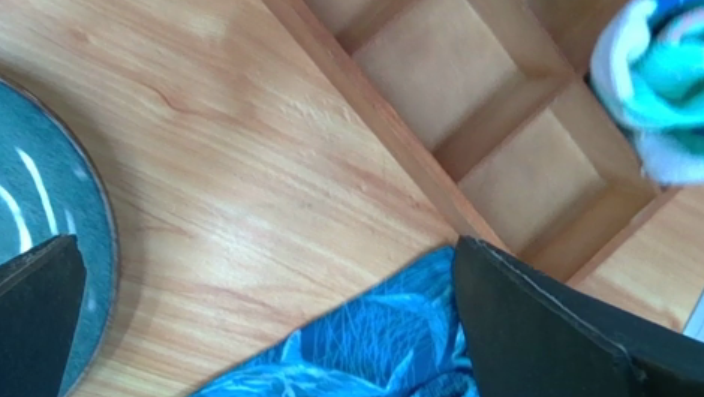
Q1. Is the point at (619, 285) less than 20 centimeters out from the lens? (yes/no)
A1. No

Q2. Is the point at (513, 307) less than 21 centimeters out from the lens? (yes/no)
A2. Yes

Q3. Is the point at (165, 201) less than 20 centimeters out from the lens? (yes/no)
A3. No

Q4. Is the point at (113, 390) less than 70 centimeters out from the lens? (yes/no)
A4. Yes

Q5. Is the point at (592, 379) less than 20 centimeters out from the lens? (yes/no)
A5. Yes

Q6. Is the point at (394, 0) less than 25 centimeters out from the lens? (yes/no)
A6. No

